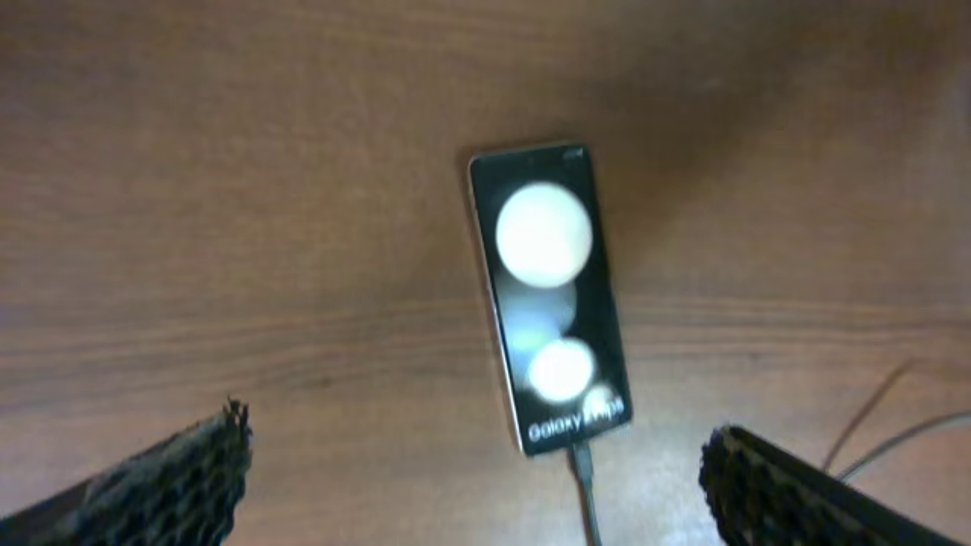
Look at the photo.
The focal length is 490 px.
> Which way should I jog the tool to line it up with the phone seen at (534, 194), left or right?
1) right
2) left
1
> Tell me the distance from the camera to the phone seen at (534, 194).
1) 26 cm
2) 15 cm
1
